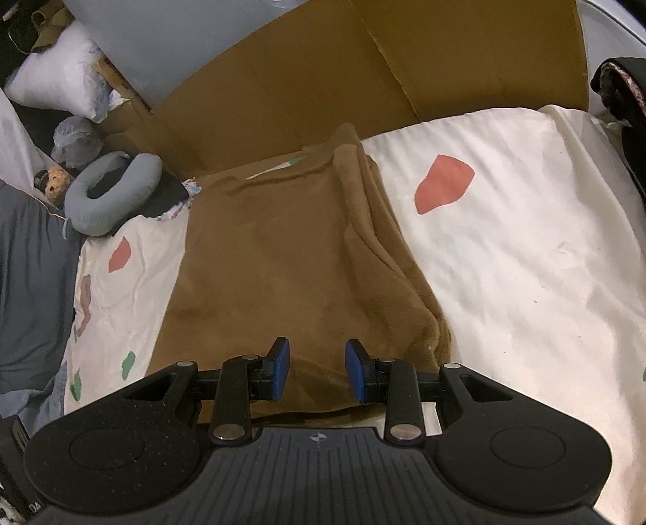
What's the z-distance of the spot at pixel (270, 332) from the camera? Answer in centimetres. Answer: 23.6
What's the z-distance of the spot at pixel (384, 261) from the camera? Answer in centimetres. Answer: 20.1
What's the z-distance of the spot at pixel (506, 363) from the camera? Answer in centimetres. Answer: 15.5
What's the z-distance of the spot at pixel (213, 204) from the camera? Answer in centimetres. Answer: 40.2
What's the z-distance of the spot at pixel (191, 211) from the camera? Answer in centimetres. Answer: 41.6
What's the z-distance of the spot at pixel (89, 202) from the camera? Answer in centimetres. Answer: 54.7
